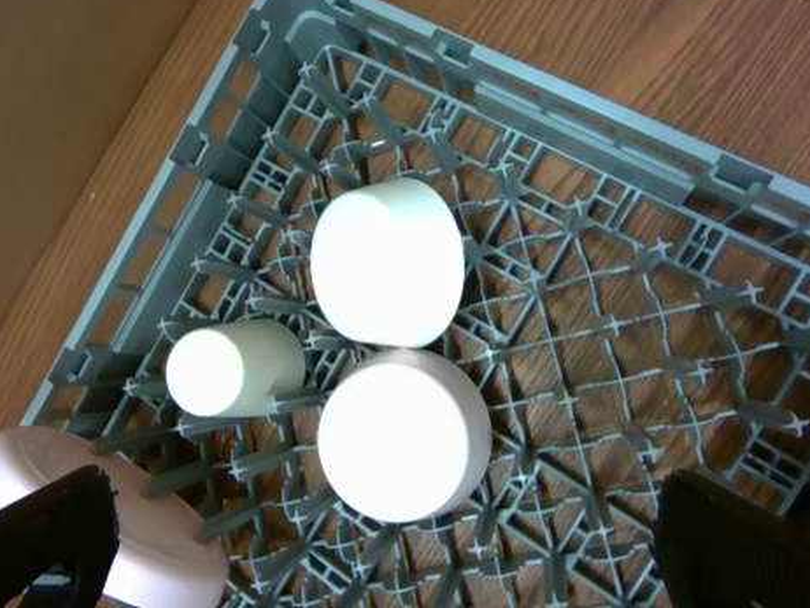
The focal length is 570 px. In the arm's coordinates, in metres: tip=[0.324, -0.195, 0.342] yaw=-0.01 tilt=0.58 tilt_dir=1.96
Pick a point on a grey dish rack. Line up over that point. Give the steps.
Grey dish rack: pixel (698, 328)
Where the gripper would land: (499, 381)
Gap right in the image ≈ 0.137 m
Gap up in the image ≈ 0.039 m
Image right, in the arm's axes = (cos(yaw), sin(yaw)) = (cos(-0.01), sin(-0.01)) = (1.000, -0.010)
Image up, in the arm's axes = (-sin(yaw), cos(yaw)) = (0.010, 1.000)
Move = gap right × image right + gap up × image up = 0.137 × (1.000, -0.010) + 0.039 × (0.010, 1.000) = (0.137, 0.038) m
Goal = tip + move = (0.324, -0.195) + (0.137, 0.038) = (0.461, -0.157) m
Length of the move = √(0.137² + 0.038²) = 0.142 m
Lined up before moving (within 0.02 m)? 0.142 ≥ 0.02, so no
